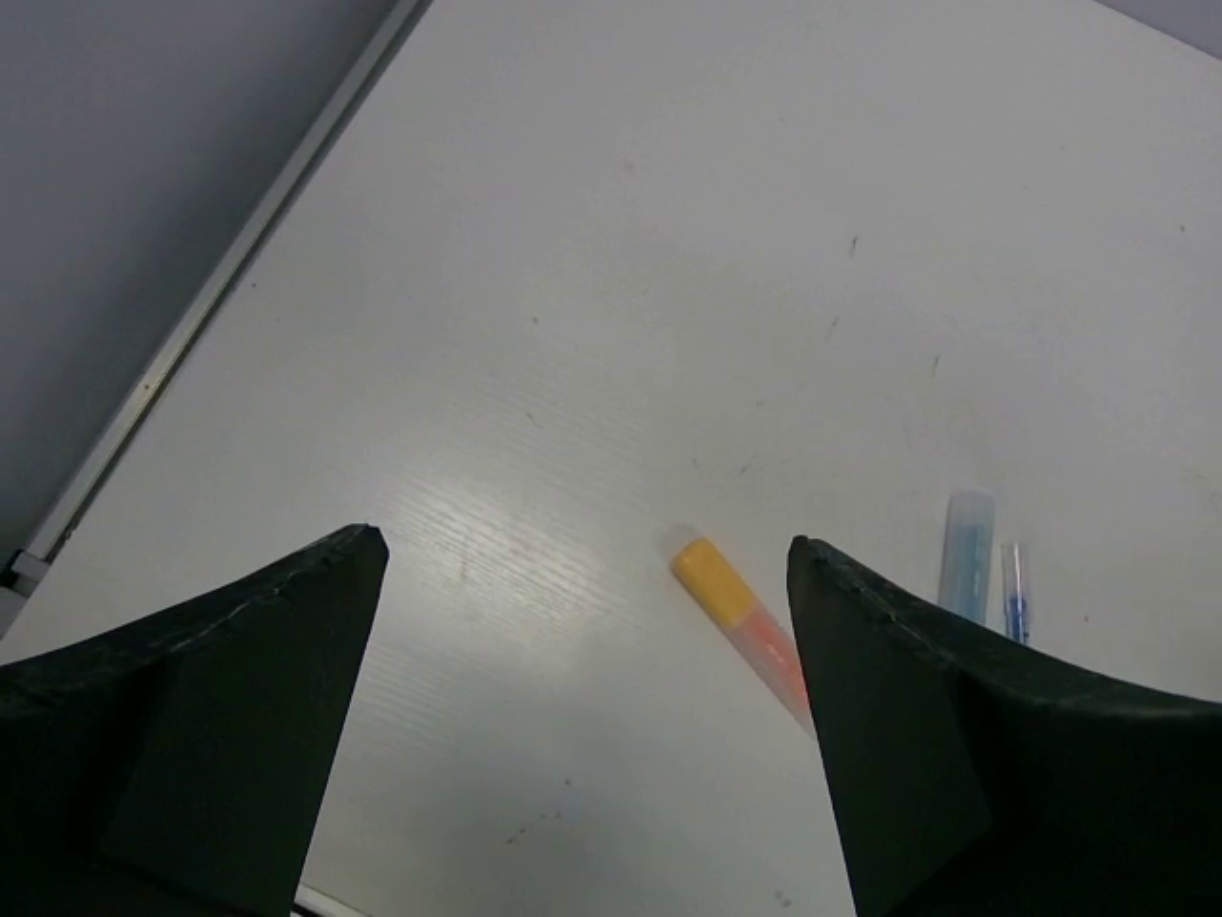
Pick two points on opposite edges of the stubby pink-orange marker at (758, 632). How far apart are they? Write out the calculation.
Actual span ≈ 2.4 cm
Opposite edges: (737, 650), (774, 619)
Apparent span = √((774 − 737)² + (650 − 619)²) = 48 px
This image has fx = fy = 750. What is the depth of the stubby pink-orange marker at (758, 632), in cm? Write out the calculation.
Distance = focal length × actual span / apparent span = 750 × 2.4 / 48 = 37.5 cm
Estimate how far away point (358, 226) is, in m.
0.410
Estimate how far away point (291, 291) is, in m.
0.398
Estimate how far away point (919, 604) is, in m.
0.105
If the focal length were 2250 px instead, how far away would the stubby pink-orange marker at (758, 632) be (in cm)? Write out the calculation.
Distance = focal length × actual span / apparent span = 2250 × 2.4 / 48 = 112.5 cm
